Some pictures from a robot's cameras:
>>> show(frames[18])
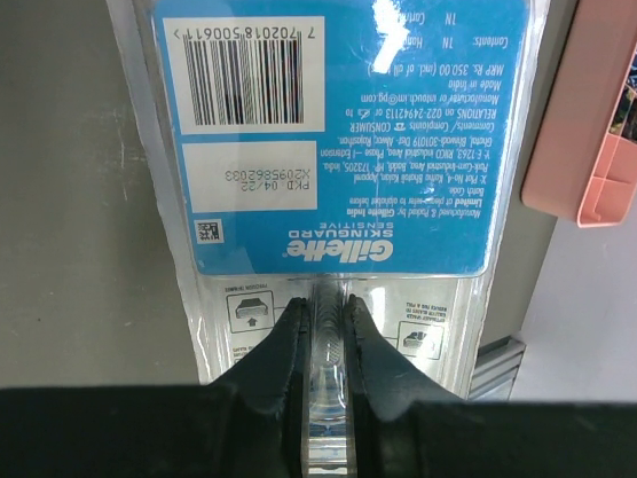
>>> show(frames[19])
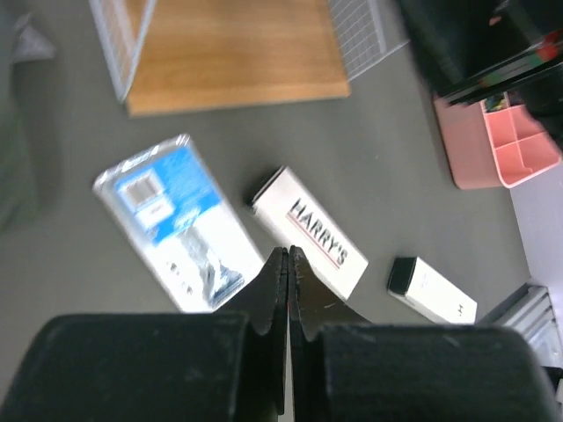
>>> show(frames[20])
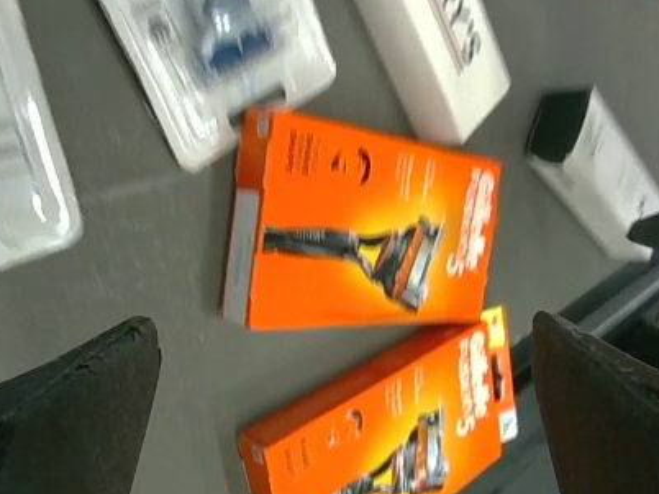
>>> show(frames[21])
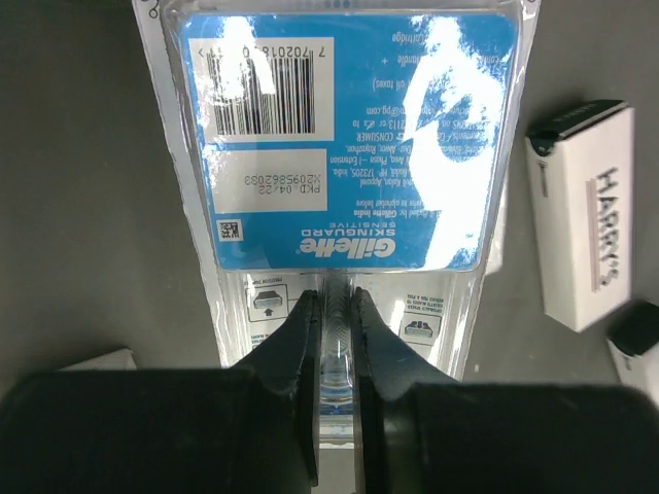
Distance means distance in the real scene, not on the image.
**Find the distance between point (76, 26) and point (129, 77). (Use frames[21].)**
The vector from point (76, 26) to point (129, 77) has a length of 1.0 inches.

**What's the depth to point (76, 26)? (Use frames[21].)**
The distance between the lens and point (76, 26) is 6.6 inches.

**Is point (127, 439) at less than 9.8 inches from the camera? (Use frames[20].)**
yep

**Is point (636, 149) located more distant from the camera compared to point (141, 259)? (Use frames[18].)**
yep

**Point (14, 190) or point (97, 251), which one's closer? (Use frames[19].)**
Of point (97, 251) and point (14, 190), the camera is closer to point (14, 190).

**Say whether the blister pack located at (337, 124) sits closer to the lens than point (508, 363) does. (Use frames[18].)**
yep

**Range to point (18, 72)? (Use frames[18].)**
The camera sees point (18, 72) at a depth of 8.2 inches.

